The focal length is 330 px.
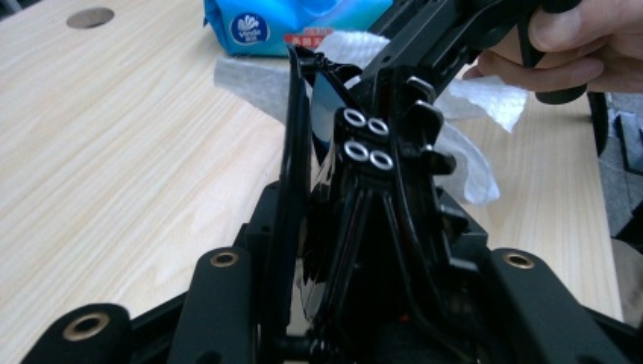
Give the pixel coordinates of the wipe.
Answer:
(472, 144)

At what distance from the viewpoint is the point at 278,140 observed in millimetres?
255

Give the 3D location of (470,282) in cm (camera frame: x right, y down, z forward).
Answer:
(3.3, 2.2, 7.2)

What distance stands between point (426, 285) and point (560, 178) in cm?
22.9

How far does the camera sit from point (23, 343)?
0.17 metres

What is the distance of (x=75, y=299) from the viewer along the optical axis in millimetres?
181

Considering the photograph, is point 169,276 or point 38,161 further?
point 38,161

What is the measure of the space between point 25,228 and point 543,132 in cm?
37.9

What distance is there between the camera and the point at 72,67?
1.028 feet

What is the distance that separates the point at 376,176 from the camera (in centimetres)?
6.4

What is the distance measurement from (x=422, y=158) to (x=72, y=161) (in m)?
0.27

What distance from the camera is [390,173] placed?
0.06m

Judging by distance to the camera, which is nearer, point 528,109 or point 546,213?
point 546,213

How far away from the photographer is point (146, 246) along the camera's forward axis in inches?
7.90

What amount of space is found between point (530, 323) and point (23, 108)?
0.37 metres

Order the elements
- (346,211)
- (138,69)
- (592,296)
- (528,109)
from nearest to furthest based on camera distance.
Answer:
(346,211) → (592,296) → (528,109) → (138,69)

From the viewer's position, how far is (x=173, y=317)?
0.218ft

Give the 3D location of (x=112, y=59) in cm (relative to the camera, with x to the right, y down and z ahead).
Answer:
(-20.3, -12.0, 32.0)
